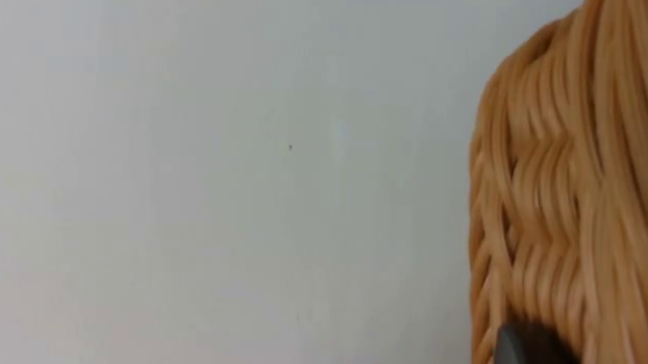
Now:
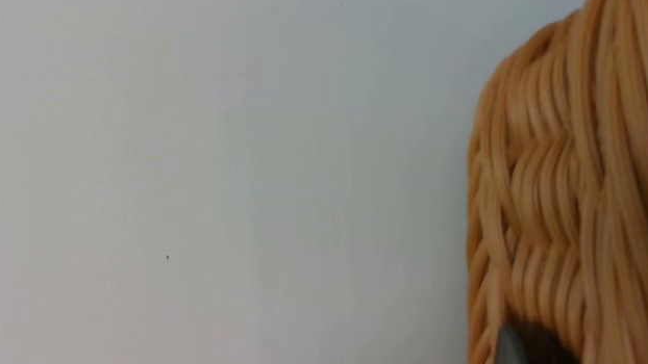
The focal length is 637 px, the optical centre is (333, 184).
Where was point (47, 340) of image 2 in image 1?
[170, 234]
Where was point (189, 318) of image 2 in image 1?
[311, 213]
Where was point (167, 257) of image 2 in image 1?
[285, 149]
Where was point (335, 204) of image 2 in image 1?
[468, 87]
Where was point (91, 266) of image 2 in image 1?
[208, 159]
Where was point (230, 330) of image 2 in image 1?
[356, 226]
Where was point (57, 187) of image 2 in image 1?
[169, 74]
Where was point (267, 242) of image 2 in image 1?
[391, 132]
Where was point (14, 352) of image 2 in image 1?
[138, 246]
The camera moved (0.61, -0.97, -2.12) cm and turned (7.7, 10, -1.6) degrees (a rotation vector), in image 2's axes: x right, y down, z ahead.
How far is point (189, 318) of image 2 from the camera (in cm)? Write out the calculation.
In image 1: (311, 213)
Lens distortion: small
Corrected for the turn = (311, 213) rotated by (-7.7, -10, 1.6) degrees = (194, 299)
Parallax in y = 299 - 318 = -19 px
Pixels from centre = 299 - 184 = 115 px
Depth = (focal length × move down - pixels from centre × move ahead) / parallax = (637 × (-0.97) - 115 × (-2.12)) / (-19) = (-617.89 - (-243.8)) / (-19) = -374.09 / (-19) = 19.7 cm
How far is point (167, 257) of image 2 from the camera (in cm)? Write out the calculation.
In image 1: (285, 149)
Lens distortion: small
Corrected for the turn = (285, 149) rotated by (-7.7, -10, 1.6) degrees = (170, 232)
Parallax in y = 232 - 257 = -25 px
Pixels from centre = 232 - 184 = 48 px
Depth = (focal length × move down - pixels from centre × move ahead) / parallax = (637 × (-0.97) - 48 × (-2.12)) / (-25) = (-617.89 - (-101.76)) / (-25) = -516.13 / (-25) = 20.6 cm
